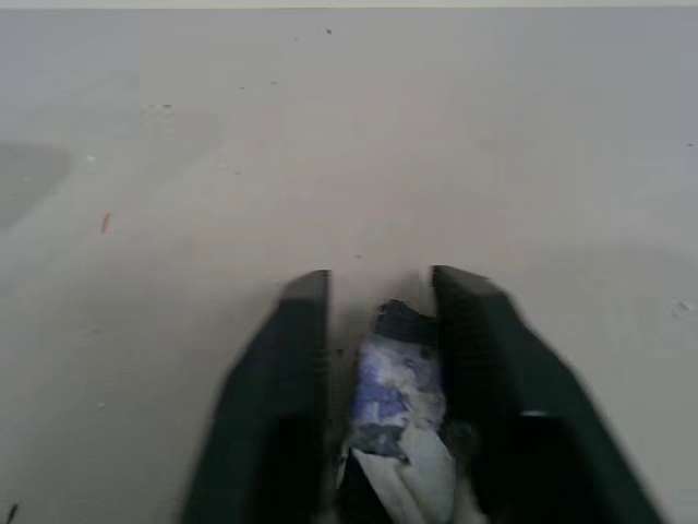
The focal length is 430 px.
Looking through the camera, pixel (446, 340) is about 0.087 meters away.
From where the picture was taken, pixel (375, 472) is about 0.070 meters away.
The distance between the lens and pixel (479, 320) is 0.074 meters.
Seen from the camera, pixel (438, 454) lies at a depth of 0.072 meters.
Looking at pixel (286, 318) and pixel (602, 299), what sits nearer the lens is pixel (286, 318).
The distance between the lens and pixel (280, 321) is 0.074 meters.
